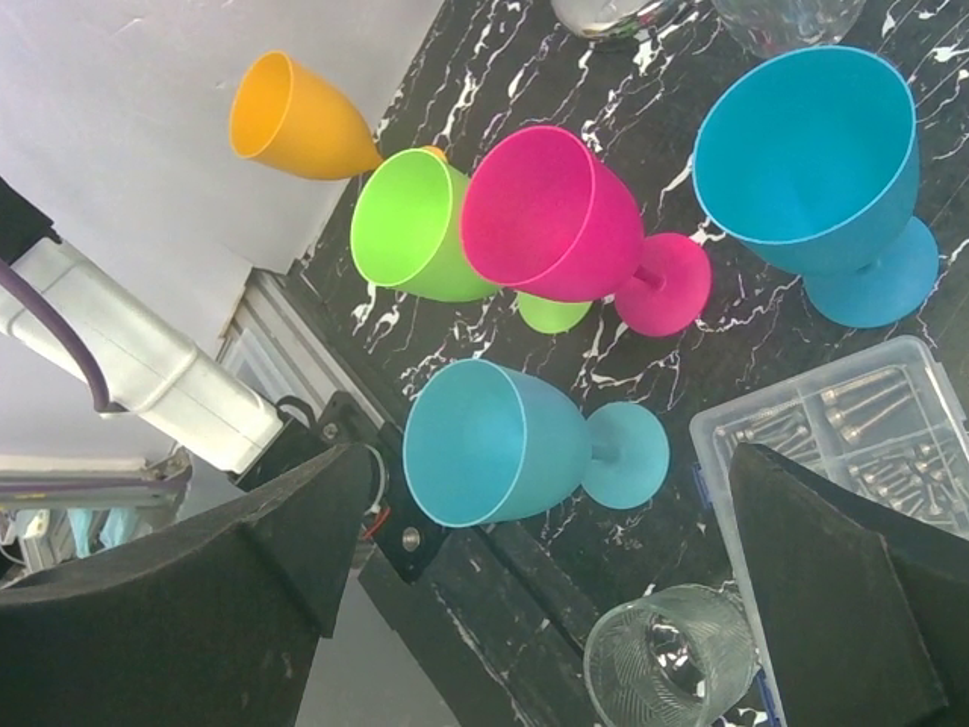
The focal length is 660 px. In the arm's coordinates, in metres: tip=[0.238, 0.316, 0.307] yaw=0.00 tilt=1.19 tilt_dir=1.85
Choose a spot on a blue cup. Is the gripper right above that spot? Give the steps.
Blue cup: pixel (807, 165)
Where the gripper would land: (832, 493)
Offset right in the image ≈ 0.026 m, ignoring height (the point only appears left of the landing spot because of the viewpoint)
Offset up in the image ≈ 0.154 m
Image right, in the arm's axes = (cos(yaw), sin(yaw)) = (cos(0.00), sin(0.00)) = (1.000, 0.000)
Image up, in the arm's axes = (-sin(yaw), cos(yaw)) = (0.000, 1.000)
Move = offset right × image right + offset up × image up = 0.026 × (1.000, 0.000) + 0.154 × (0.000, 1.000) = (0.026, 0.154) m
New position = tip + move = (0.238, 0.316) + (0.026, 0.154) = (0.264, 0.470) m
Distance to move = √(0.026² + 0.154²) = 0.156 m
Lined up (within 0.02 m)? 0.156 ≥ 0.02, so no
